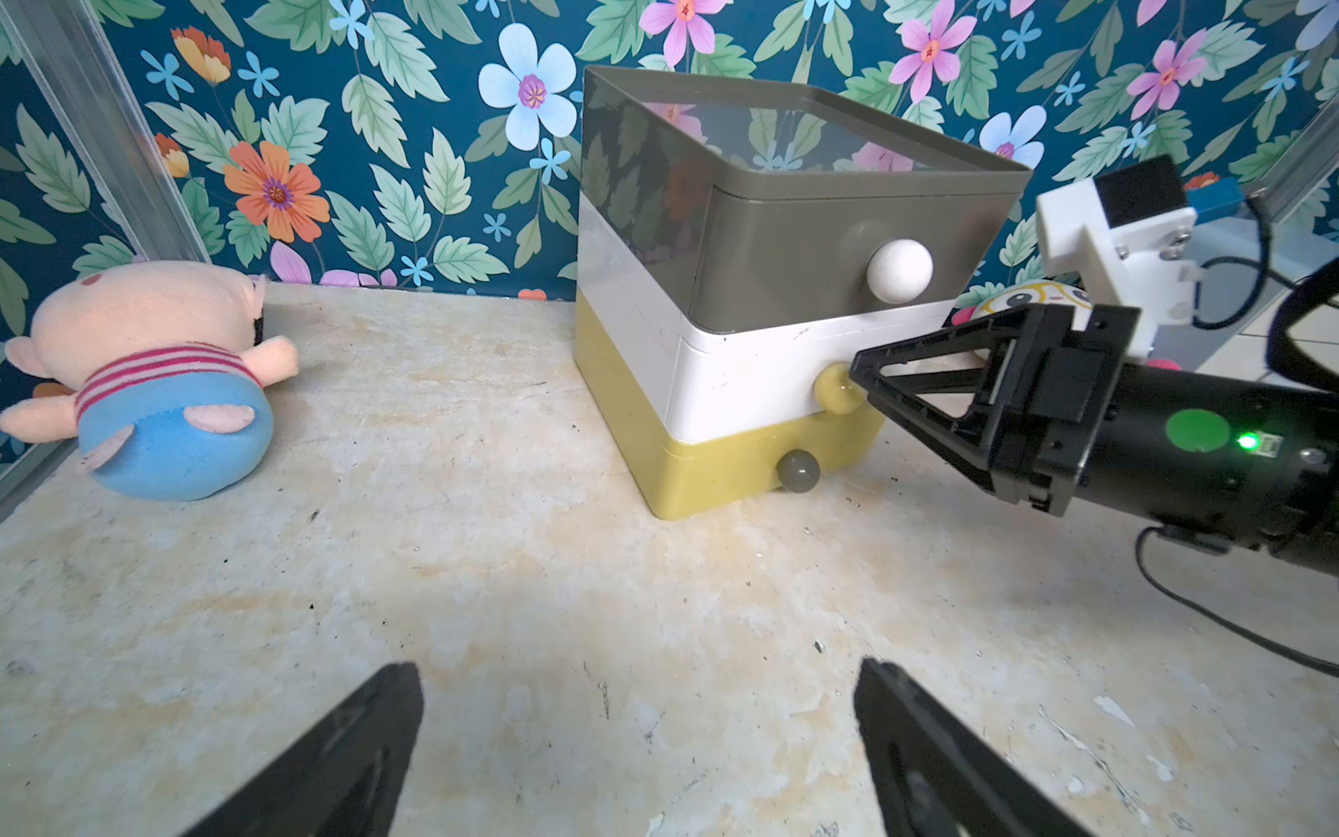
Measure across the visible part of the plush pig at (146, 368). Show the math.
Real size ≈ 14.4 cm
Opposite edges: (101, 482), (188, 262)
Apparent size = √((188 - 101)² + (482 - 262)²) = 237 px
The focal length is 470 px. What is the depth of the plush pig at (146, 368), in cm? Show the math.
Depth = focal length · real size / apparent size = 470 · 14.4 / 237 = 28.6 cm
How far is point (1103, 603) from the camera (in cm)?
33.4
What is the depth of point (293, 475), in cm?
31.6
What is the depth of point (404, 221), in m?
0.485
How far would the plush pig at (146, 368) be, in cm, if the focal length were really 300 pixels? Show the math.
Depth = focal length · real size / apparent size = 300 · 14.4 / 237 = 18.2 cm
